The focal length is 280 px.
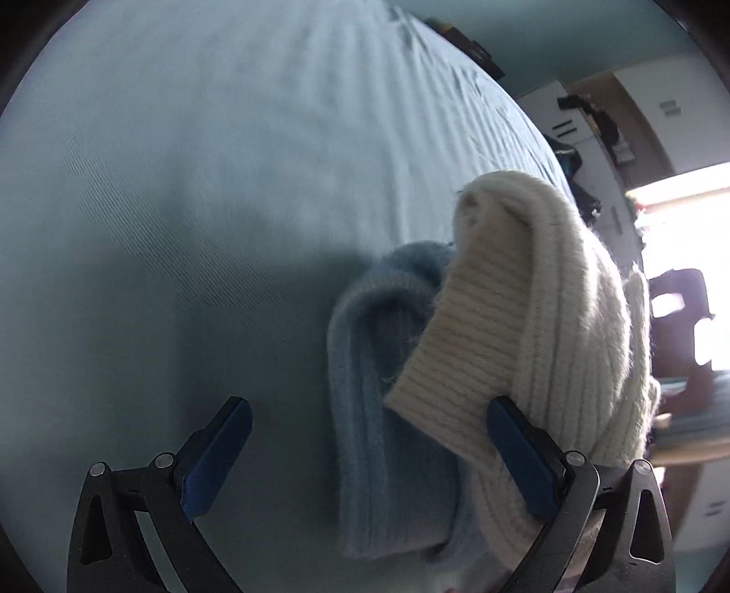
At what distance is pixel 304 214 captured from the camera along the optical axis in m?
0.15

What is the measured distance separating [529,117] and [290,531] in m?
2.11

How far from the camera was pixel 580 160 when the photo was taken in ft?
3.44

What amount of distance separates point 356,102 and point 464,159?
5.84 inches

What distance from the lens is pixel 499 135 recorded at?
1.306ft

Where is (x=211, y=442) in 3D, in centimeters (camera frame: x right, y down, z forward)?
(-5.3, 4.2, 7.6)

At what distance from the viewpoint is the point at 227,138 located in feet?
0.42

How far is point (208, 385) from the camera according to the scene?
114 mm

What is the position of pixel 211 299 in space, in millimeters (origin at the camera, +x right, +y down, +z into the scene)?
(-76, -8, 120)

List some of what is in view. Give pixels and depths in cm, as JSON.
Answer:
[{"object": "bed", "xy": [205, 182], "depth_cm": 12.1}]

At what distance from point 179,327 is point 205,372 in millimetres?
25

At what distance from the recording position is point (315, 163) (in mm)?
163

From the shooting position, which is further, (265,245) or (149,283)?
(265,245)

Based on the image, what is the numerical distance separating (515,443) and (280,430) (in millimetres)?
109

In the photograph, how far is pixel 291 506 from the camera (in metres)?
0.12

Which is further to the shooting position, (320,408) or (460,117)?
(460,117)

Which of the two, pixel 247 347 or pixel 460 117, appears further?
pixel 460 117

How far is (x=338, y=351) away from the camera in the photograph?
0.14 metres
